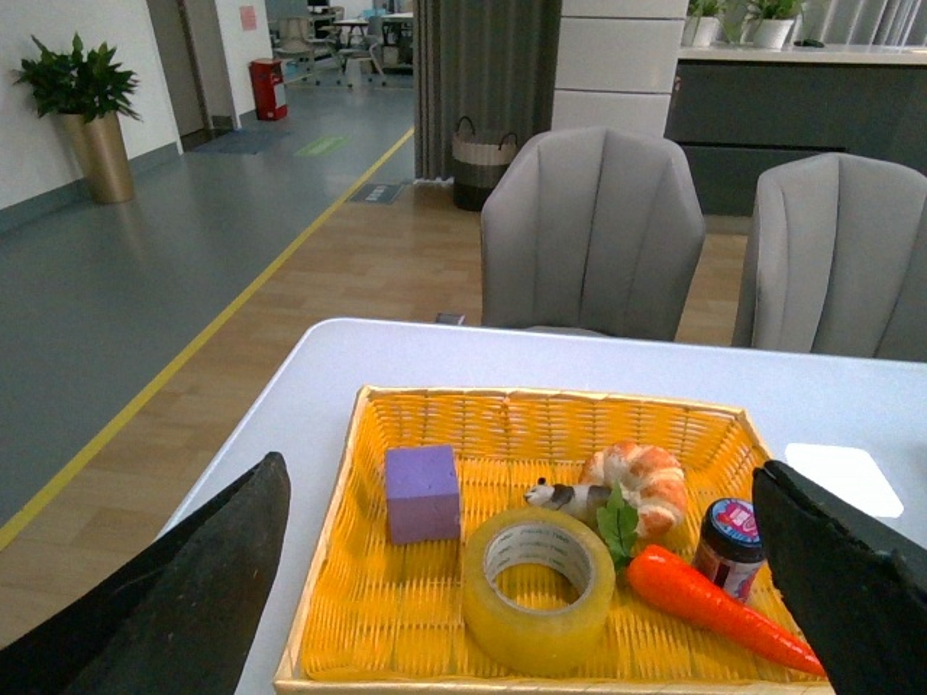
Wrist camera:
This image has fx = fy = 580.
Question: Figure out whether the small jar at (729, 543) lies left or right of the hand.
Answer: right

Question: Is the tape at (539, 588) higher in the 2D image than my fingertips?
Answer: no

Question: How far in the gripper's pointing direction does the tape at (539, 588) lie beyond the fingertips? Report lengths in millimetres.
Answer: 228 mm

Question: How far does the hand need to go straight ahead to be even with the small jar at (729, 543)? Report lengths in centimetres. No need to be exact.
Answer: 21 cm

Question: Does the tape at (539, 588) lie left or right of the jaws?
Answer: right

